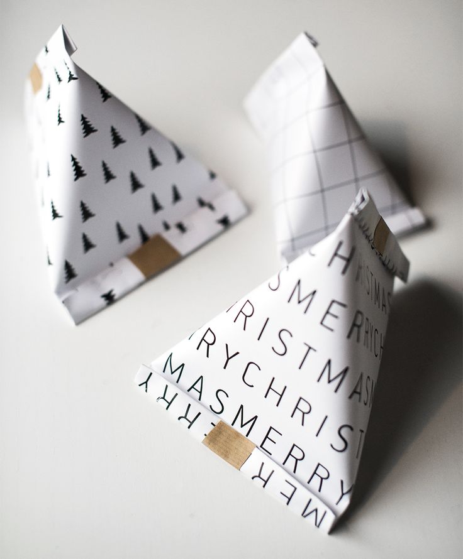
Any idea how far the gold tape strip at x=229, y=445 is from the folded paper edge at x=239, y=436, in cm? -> Somewhere around 0.6 centimetres.
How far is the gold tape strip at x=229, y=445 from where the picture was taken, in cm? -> Close to 35.1 centimetres.
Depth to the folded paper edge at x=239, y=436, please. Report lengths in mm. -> Roughly 349 millimetres.
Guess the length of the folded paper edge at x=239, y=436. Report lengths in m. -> 0.100 metres end to end.
